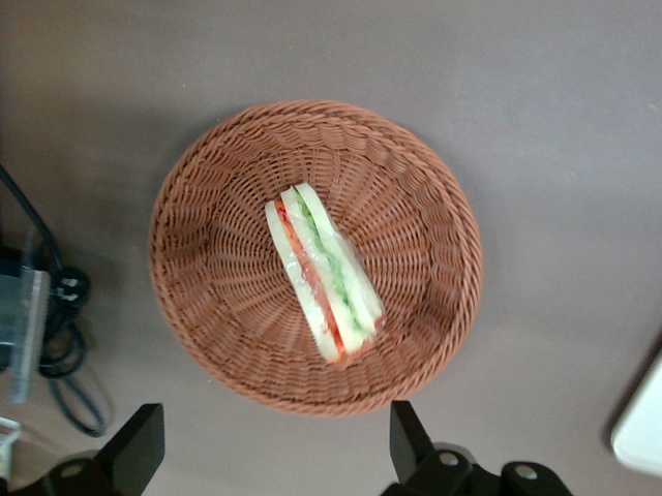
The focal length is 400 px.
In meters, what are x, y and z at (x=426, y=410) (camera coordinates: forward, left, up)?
(0.444, -0.103, -0.175)

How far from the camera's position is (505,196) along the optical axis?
0.36 metres

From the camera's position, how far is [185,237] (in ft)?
1.22

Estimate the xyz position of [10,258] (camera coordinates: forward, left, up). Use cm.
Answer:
(43.4, 35.1, -0.6)

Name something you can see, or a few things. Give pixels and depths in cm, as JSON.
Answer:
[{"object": "sandwich", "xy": [323, 274], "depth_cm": 30.4}, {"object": "reddish-brown wicker basket", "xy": [206, 270], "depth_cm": 40.1}, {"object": "cream tray", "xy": [640, 435], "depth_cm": 42.1}]

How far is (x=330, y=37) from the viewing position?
337 millimetres

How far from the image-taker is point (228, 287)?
405 mm

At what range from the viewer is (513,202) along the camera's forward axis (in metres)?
0.36

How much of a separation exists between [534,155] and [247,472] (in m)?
0.48

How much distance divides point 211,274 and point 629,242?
39.7 cm

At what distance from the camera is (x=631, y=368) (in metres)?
0.40

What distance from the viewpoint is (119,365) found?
1.538ft

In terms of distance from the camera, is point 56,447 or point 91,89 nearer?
point 91,89

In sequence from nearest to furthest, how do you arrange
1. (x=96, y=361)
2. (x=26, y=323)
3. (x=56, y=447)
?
(x=26, y=323), (x=96, y=361), (x=56, y=447)

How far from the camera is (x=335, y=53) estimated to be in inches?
13.39

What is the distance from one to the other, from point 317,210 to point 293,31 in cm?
15.4

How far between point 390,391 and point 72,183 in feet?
1.23

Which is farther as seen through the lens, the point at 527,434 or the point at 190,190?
the point at 527,434
